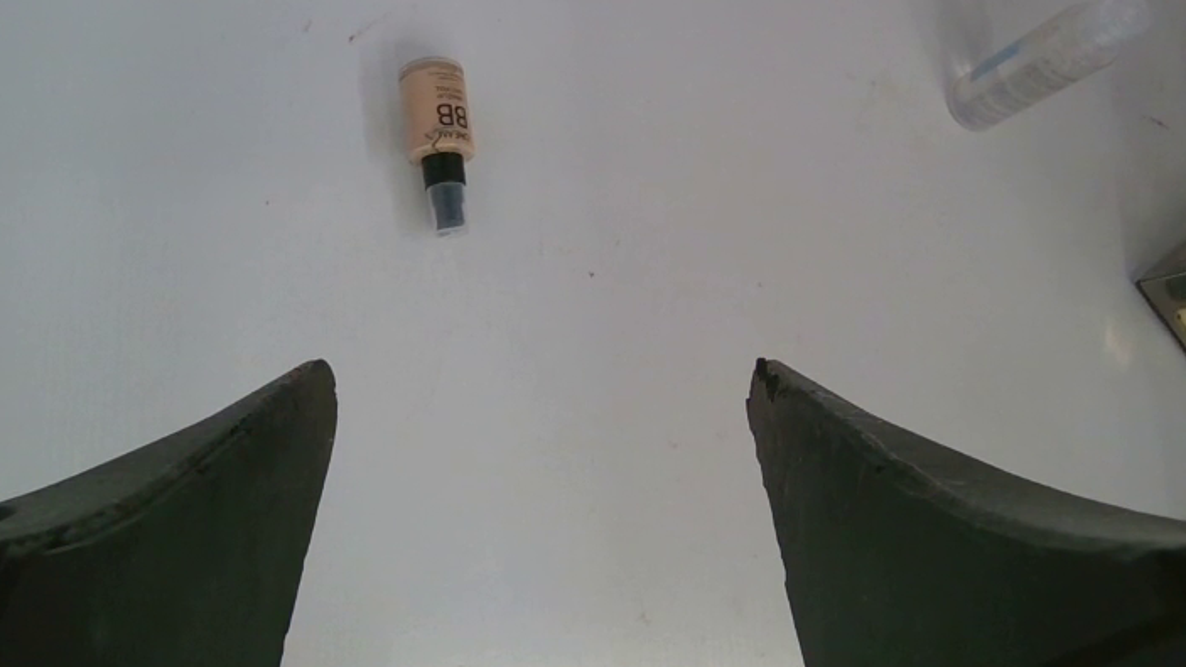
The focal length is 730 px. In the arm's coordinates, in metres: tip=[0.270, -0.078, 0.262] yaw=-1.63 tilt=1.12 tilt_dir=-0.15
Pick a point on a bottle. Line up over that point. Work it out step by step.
Bottle: pixel (1073, 43)
Where the gripper would land: (455, 428)
Gap right in the image ≈ 0.339 m
Gap up in the image ≈ 0.213 m
Image right, in the arm's axes = (cos(yaw), sin(yaw)) = (cos(-1.63), sin(-1.63)) = (-0.059, -0.998)
Image up, in the arm's axes = (-sin(yaw), cos(yaw)) = (0.998, -0.059)
Move = gap right · image right + gap up · image up = 0.339 · (-0.059, -0.998) + 0.213 · (0.998, -0.059) = (0.193, -0.351) m
Target = tip + move = (0.270, -0.078) + (0.193, -0.351) = (0.463, -0.429) m
Distance to move = √(0.193² + (-0.351)²) = 0.401 m
Lined up before moving (within 0.02 m)? 0.401 ≥ 0.02, so no
